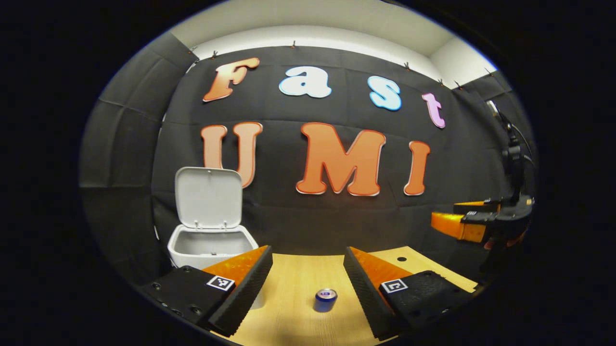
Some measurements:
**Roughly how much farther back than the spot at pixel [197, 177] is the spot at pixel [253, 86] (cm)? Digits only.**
25.6

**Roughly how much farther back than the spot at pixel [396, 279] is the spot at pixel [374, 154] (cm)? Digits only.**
57.6

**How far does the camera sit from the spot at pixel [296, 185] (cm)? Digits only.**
62.9

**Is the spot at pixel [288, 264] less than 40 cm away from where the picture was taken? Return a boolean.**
false

